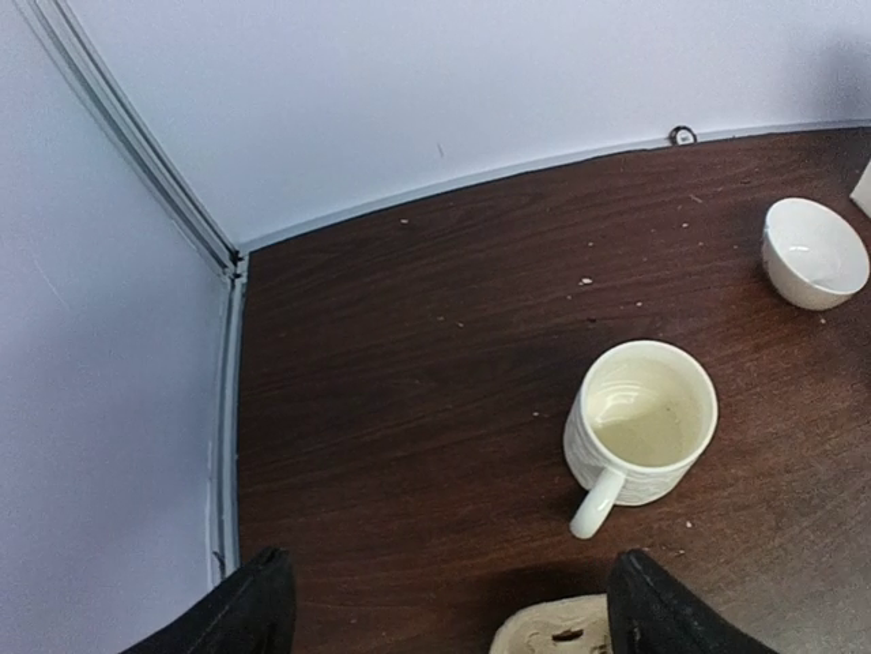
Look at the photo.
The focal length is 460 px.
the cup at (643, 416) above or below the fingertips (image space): above
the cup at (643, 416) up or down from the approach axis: down
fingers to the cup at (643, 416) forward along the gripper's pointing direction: 21.7 centimeters
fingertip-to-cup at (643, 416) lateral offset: 14.9 centimeters to the right
